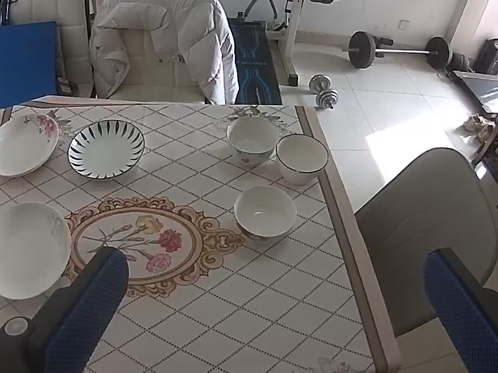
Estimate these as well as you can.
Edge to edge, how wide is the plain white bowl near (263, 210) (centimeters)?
11.5 cm.
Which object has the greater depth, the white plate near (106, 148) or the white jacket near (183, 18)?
The white jacket.
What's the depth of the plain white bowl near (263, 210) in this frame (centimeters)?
68.5 cm.
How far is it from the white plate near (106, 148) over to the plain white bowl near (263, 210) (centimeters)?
39.4 cm.
